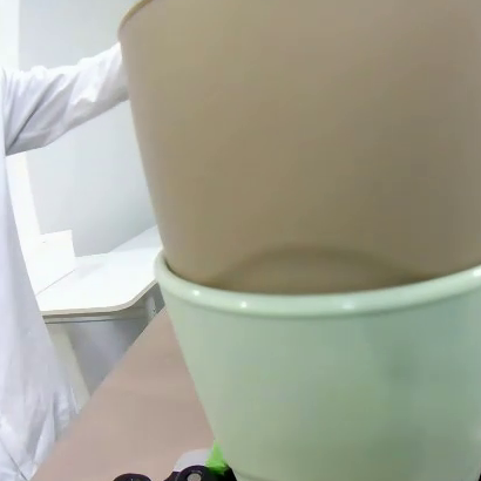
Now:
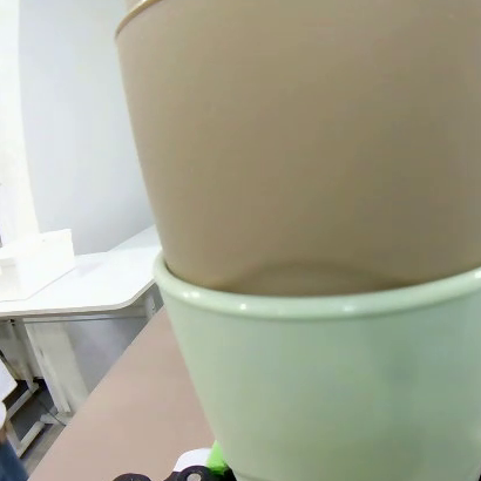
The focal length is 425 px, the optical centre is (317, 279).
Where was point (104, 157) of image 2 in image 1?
[105, 158]
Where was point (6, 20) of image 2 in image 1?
[6, 21]
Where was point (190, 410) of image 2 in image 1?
[191, 410]
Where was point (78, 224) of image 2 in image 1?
[78, 225]
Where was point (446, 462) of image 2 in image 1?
[447, 461]
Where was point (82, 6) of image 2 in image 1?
[83, 7]
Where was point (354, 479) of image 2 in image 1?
[358, 477]
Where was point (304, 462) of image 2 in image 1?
[308, 461]
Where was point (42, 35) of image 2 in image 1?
[43, 37]
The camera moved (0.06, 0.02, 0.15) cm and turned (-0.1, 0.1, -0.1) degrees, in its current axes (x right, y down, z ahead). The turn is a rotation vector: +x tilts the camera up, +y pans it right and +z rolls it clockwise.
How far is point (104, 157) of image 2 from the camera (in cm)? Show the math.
In image 1: (105, 158)
Lens distortion: too large to triangulate
Estimated depth ≈ 220.6 cm
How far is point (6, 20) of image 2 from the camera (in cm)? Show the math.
In image 1: (6, 21)
Lens distortion: too large to triangulate
Estimated depth ≈ 128.3 cm
